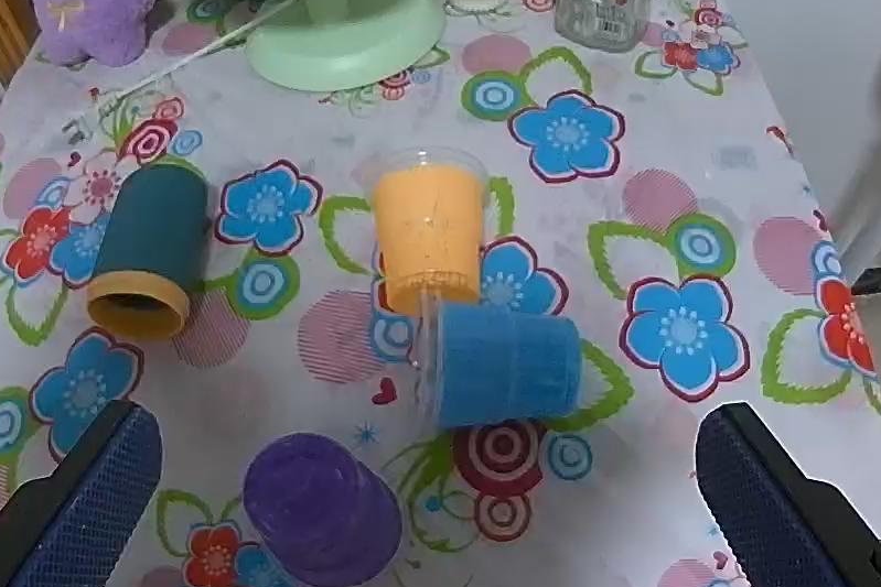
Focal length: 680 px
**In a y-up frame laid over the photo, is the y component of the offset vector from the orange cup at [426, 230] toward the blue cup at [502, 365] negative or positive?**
negative

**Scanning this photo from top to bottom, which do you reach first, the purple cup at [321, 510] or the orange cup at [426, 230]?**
the orange cup

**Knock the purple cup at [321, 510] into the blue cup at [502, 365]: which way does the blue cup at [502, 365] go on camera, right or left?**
right

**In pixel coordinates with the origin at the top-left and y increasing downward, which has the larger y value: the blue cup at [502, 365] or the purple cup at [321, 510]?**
the purple cup

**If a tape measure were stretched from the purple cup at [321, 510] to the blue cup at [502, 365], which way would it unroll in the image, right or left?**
right

